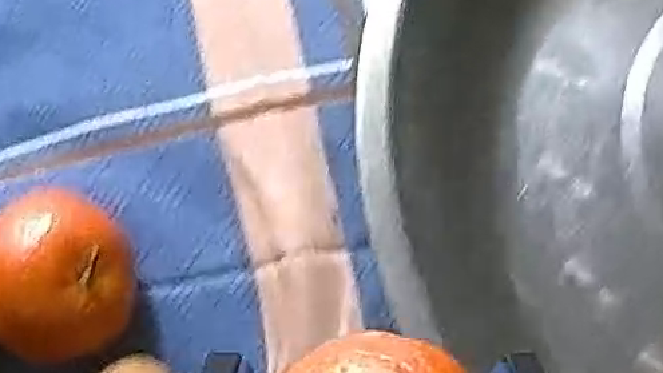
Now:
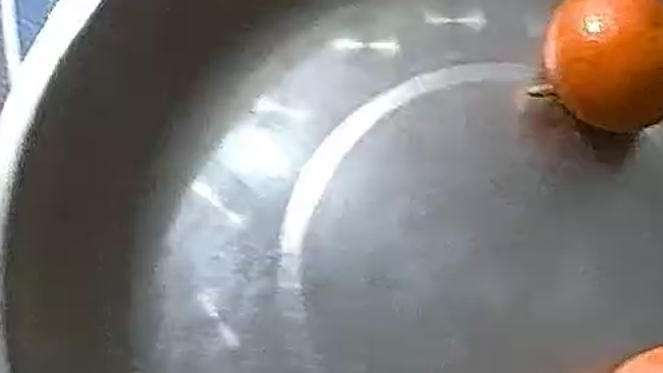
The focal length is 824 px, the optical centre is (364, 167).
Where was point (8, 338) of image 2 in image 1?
[396, 185]
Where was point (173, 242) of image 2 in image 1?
[523, 106]
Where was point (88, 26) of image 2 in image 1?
out of view
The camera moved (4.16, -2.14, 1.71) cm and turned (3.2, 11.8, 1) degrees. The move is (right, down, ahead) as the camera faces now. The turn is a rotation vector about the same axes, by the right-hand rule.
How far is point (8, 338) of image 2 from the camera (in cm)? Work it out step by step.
Same point in image 1: (396, 185)
Lens distortion: too large to triangulate
Depth by eye: about 14.6 cm
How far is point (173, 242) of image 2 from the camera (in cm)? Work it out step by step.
Same point in image 1: (523, 106)
Lens distortion: small
Corrected for the turn = (523, 106) rotated by (-3.2, -11.8, -1) degrees = (350, 152)
Disparity in x = 350 - 173 = 177 px
Pixels from centre = 350 - 364 = -14 px
Depth = (focal length * move right - pixels from centre * move ahead) / disparity = (824 * 4.16 - (-14) * 1.71) / 177 = (3427.84 - (-23.94)) / 177 = 3451.78 / 177 = 19.5 cm
